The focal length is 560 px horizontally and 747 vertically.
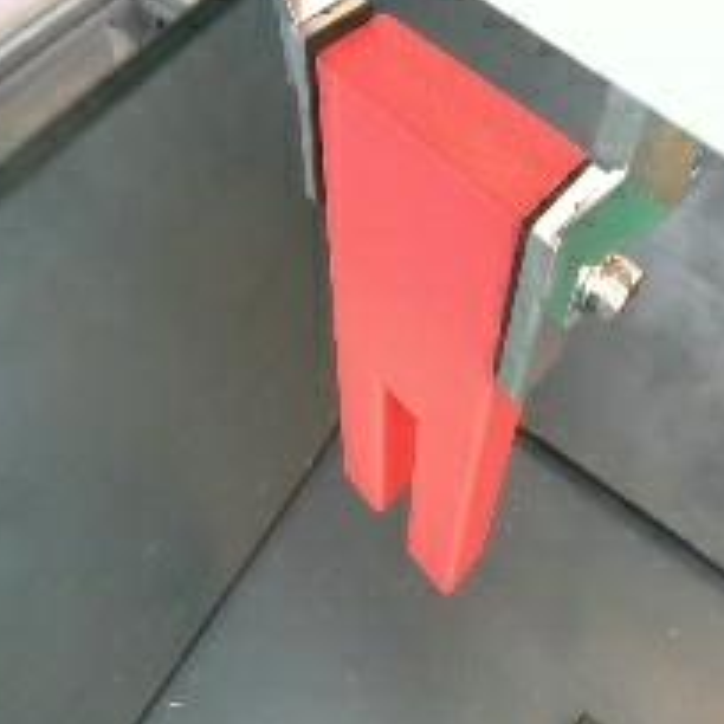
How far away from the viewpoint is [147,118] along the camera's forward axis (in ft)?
1.095

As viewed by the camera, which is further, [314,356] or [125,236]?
[314,356]

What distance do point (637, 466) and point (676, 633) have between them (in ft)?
0.266

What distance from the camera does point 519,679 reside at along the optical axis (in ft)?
1.085

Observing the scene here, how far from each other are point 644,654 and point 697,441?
0.350 feet

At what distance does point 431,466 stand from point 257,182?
0.769 feet

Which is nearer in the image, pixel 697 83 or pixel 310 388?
pixel 697 83

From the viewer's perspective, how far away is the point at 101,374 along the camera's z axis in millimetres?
317

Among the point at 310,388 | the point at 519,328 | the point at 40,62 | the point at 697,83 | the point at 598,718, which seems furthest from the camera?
the point at 40,62

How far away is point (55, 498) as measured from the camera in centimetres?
30.3

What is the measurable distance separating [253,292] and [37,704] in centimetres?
21.1

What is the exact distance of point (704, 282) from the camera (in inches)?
13.38

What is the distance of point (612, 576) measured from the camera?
35.5cm

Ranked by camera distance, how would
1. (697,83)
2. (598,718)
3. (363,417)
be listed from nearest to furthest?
(697,83) < (363,417) < (598,718)

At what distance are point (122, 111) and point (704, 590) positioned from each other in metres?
0.423

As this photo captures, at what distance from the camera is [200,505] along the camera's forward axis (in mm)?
348

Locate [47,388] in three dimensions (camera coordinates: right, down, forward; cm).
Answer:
(-16.7, 1.1, 30.2)

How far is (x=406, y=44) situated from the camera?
14.3cm

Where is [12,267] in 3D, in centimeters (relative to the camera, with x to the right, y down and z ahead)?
(-18.1, -3.6, 29.4)

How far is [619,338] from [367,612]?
0.703ft

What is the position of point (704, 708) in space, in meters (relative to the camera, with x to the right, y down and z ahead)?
(0.204, 0.155, 0.317)

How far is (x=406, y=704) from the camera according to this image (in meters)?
0.329

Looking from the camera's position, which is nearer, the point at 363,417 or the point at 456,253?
the point at 456,253
